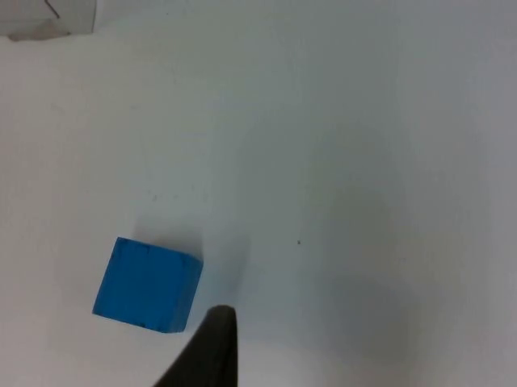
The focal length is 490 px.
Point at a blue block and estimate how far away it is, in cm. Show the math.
Location: (149, 282)
Endpoints: (105, 274), (192, 298)
Size in pixels = √((192 − 105)² + (298 − 274)²) = 90 px
Actual size ≈ 5.9 cm
Distance = focal length × actual size / size in pixels = 490 × 5.9 / 90 = 32.1 cm
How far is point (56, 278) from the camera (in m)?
0.356
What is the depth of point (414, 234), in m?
0.340
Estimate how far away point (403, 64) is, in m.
0.373
